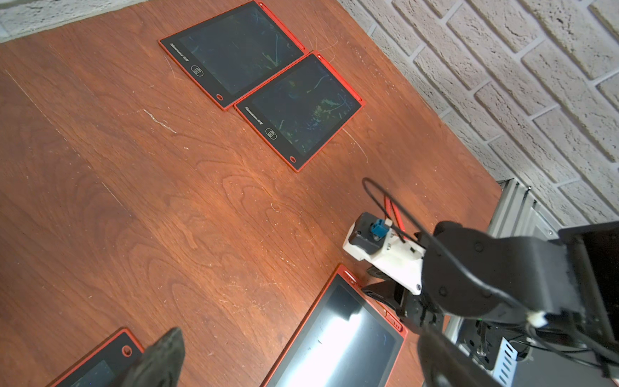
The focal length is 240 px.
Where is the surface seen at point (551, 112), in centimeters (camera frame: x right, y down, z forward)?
(45.8, -14.3, 46.4)

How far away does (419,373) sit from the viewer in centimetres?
34.9

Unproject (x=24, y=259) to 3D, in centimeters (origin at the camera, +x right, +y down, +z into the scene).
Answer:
(-29.4, 6.3, 23.7)

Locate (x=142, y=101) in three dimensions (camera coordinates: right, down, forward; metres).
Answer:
(-0.233, -0.120, 0.327)

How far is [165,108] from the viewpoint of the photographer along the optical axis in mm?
336

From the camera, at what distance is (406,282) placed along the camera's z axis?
0.819 ft

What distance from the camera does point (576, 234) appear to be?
18.1 cm

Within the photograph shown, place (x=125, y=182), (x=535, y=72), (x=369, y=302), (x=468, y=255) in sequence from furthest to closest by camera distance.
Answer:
(x=535, y=72), (x=369, y=302), (x=125, y=182), (x=468, y=255)

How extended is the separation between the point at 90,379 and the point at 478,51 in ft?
2.446

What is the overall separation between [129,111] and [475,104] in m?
0.651

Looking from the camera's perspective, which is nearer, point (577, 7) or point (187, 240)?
point (187, 240)

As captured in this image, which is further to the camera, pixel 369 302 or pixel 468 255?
pixel 369 302

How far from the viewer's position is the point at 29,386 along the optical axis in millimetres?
212

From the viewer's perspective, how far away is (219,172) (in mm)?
335

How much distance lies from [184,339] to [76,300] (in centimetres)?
11.6

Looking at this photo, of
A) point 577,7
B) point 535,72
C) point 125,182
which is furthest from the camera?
point 535,72

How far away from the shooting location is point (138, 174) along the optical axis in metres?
0.298

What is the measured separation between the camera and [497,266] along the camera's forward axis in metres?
0.153

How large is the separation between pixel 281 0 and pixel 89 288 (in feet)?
1.808

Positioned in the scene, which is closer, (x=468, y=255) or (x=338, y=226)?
(x=468, y=255)

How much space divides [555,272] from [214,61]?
460mm

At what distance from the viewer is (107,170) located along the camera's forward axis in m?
0.287

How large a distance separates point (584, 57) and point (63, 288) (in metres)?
0.781
